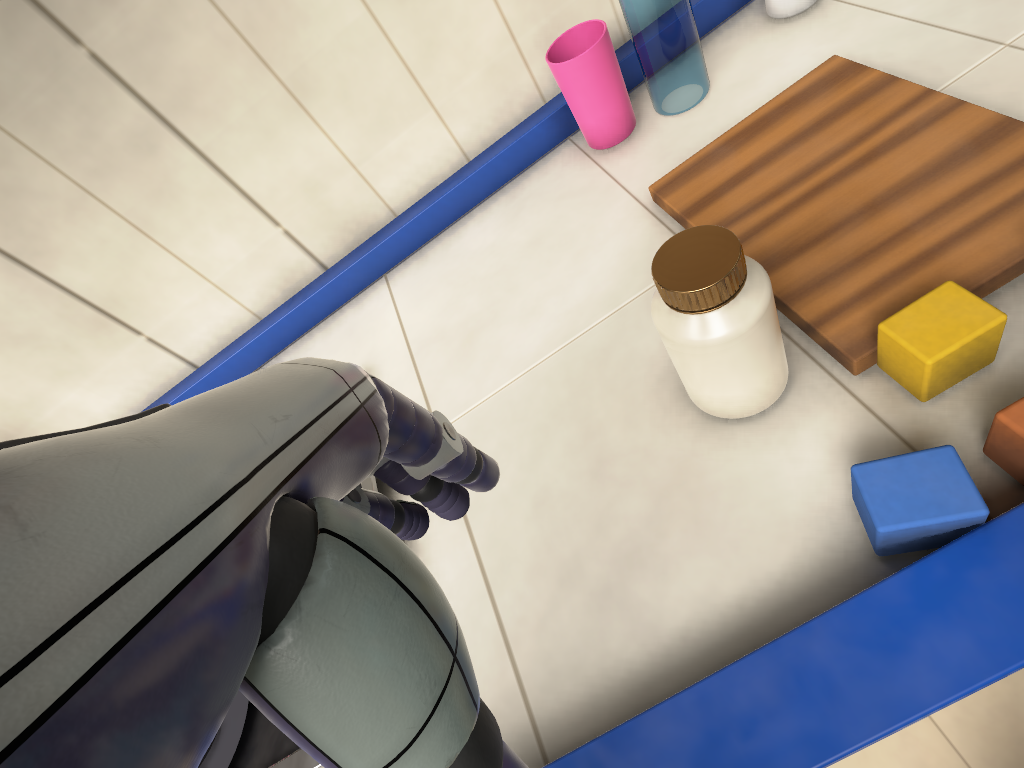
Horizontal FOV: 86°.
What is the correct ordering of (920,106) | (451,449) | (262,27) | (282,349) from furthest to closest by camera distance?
(282,349) → (262,27) → (920,106) → (451,449)

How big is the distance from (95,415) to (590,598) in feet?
2.503

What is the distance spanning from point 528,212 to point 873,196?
0.359 metres

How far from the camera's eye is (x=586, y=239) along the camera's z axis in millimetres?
590

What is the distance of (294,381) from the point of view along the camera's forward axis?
103mm

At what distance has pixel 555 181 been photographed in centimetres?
67.1

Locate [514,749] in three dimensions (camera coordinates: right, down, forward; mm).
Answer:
(2, 242, 365)

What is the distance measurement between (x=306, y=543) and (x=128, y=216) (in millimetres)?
716

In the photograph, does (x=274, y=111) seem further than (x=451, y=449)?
Yes

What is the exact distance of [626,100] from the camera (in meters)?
0.622

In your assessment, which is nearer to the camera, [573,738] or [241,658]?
[241,658]

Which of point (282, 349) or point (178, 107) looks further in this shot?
point (282, 349)

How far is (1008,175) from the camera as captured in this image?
38.3 centimetres

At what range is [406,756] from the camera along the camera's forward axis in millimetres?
80

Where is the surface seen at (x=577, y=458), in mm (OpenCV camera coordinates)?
(54, 62, 456)

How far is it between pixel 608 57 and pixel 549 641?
1.847 feet

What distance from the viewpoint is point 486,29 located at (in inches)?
24.43

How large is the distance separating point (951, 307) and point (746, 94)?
369 mm

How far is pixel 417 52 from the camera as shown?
2.011ft

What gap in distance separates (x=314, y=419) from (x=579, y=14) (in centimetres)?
70.8

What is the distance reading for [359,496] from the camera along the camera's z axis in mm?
176

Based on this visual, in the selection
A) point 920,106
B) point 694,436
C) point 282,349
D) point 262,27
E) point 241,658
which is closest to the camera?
point 241,658

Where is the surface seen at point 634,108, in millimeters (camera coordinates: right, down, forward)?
(149, -336, 671)
